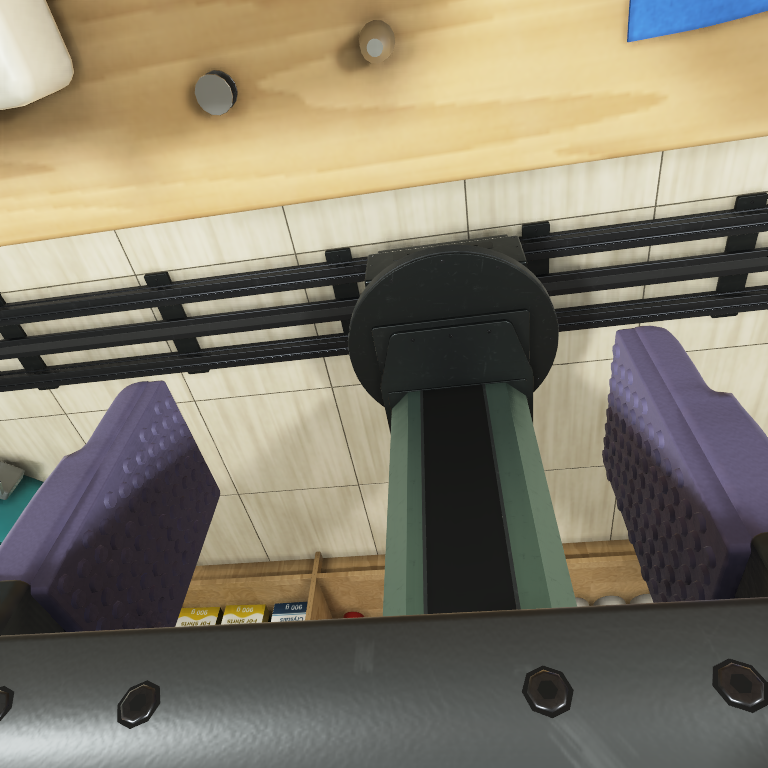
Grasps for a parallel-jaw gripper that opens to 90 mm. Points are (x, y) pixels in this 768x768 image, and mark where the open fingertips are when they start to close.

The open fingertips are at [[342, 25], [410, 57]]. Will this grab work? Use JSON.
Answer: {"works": true}

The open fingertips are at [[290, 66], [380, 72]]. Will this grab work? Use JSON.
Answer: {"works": false, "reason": "slips"}

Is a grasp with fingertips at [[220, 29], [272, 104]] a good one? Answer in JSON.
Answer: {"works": false, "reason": "misses"}

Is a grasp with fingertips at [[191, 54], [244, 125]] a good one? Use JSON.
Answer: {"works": true}

